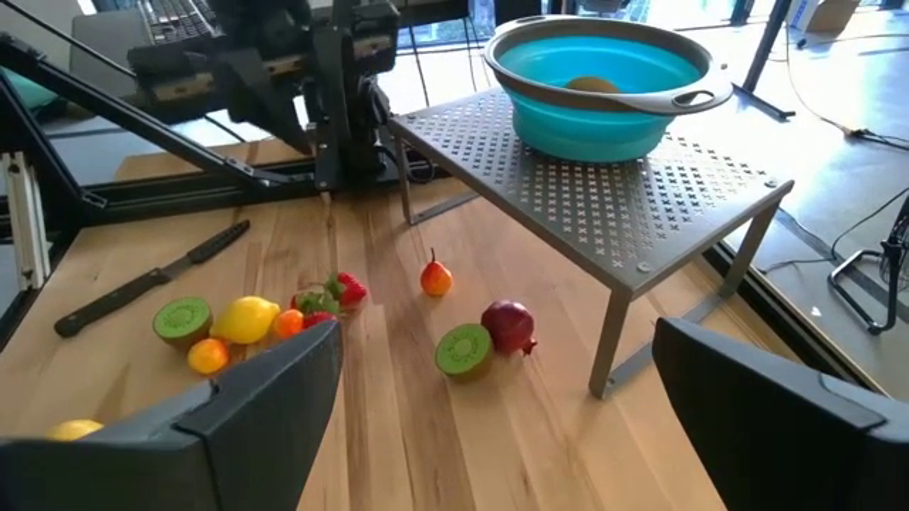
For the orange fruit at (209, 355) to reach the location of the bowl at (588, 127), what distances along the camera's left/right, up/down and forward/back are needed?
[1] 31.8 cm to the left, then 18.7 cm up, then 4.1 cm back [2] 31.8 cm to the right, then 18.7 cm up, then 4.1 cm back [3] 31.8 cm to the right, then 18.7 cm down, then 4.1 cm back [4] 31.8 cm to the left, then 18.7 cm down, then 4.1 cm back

2

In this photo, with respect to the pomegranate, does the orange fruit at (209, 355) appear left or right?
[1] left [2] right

1

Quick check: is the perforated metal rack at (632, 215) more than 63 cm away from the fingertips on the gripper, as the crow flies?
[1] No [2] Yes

1

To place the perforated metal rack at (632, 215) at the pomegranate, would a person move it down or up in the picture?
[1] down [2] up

1

